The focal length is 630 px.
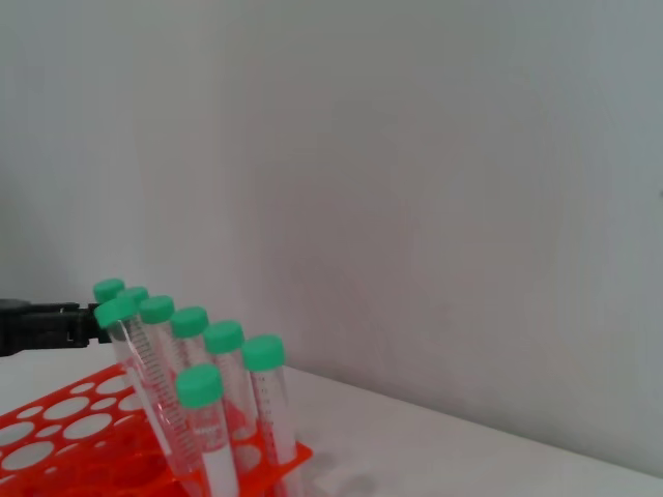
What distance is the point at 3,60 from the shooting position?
2.208 ft

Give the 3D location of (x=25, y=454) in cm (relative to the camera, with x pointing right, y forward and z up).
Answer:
(-22.7, 45.9, -14.8)

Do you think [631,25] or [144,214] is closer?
[631,25]

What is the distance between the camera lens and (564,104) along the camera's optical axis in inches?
13.94

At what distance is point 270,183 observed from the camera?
1.675 ft

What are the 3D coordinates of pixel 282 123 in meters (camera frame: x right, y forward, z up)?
(-0.043, 0.480, 0.097)

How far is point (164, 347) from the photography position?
40.8cm

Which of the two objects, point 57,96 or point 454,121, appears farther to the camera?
point 57,96

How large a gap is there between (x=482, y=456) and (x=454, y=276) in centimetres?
12.4

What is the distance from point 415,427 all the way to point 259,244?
201 millimetres

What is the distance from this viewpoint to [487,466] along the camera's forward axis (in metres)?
0.424

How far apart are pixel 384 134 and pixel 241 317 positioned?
25.7cm

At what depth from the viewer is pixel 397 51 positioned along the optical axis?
40.1cm

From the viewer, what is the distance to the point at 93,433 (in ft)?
1.544

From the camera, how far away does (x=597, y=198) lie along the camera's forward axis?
1.190 ft

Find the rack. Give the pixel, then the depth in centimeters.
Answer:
[62, 435], 47.4 centimeters

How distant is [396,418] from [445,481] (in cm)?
8.2
